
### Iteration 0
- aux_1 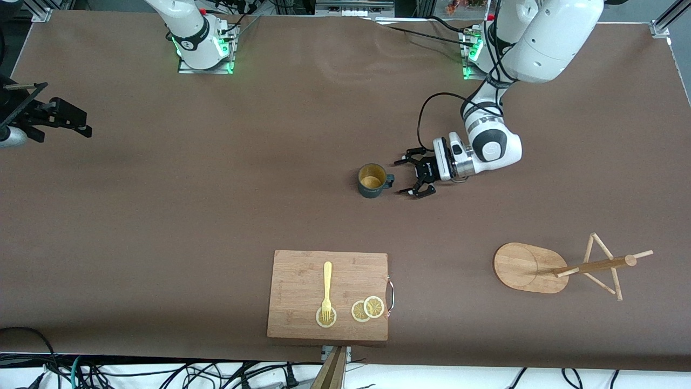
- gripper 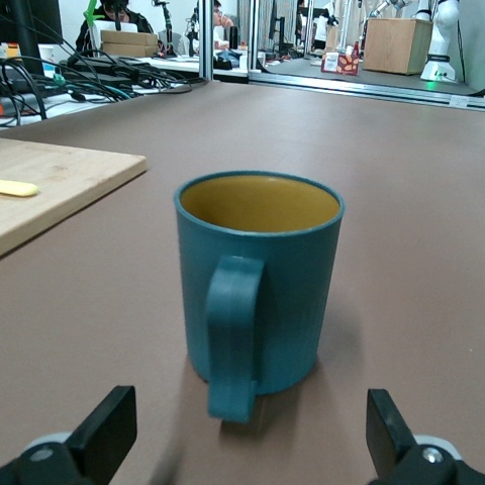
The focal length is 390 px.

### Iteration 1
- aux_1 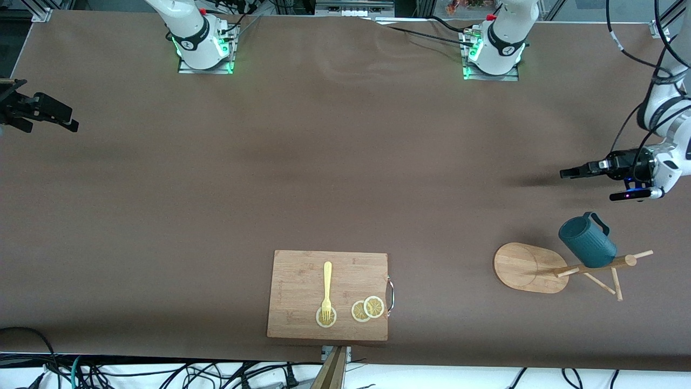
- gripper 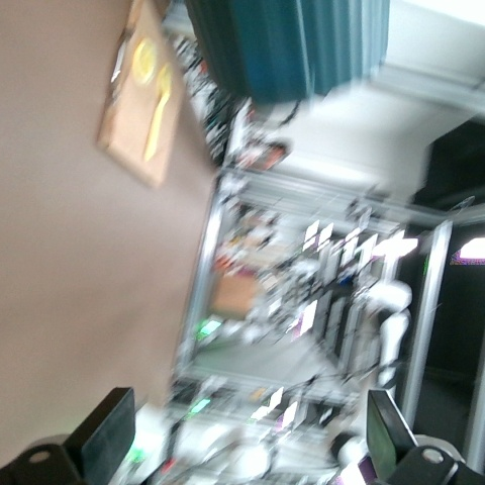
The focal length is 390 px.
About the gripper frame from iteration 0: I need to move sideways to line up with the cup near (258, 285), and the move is 0.1 inches right.
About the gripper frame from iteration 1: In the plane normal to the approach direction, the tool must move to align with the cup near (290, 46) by 0.6 inches right and 5.1 inches up.
